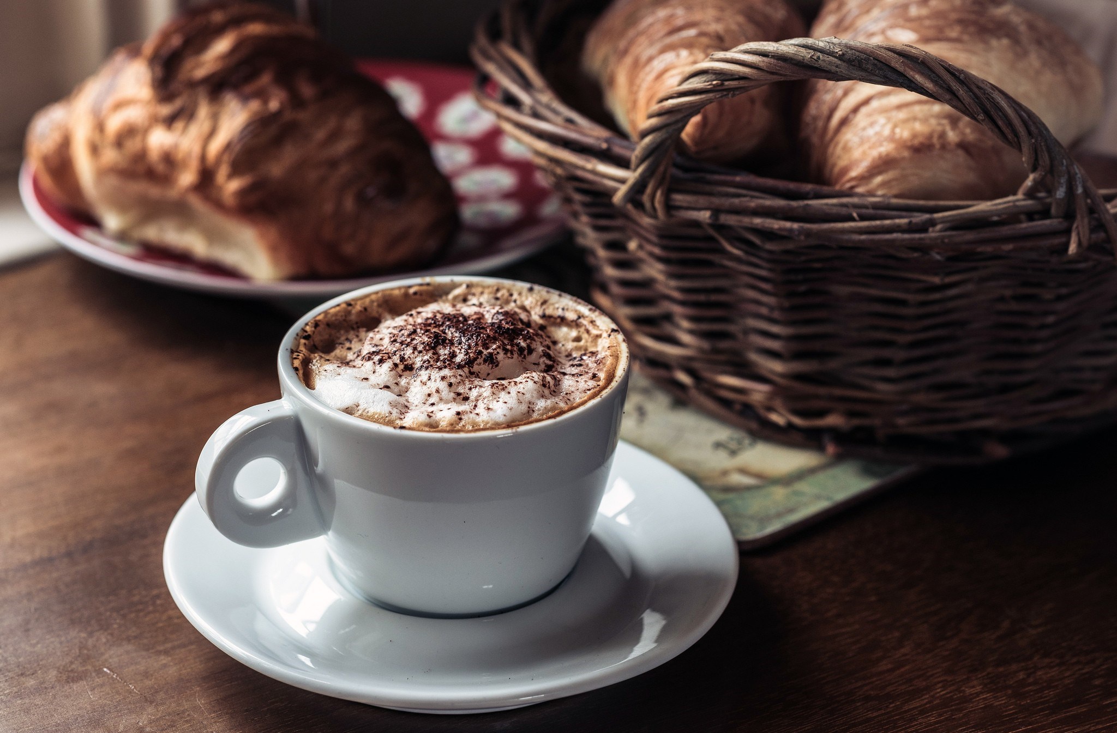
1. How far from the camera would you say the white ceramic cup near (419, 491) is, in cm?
Approximately 34.9 centimeters.
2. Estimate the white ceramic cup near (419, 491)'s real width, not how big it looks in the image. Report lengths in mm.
Approximately 97 millimeters.
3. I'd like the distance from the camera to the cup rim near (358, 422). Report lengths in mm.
Approximately 347 millimeters.
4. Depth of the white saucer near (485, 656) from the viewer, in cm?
Approximately 35.8 centimeters.
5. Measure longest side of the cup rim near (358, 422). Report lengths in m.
Approximately 0.085 meters.
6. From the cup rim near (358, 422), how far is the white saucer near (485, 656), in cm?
Approximately 6.5 centimeters.
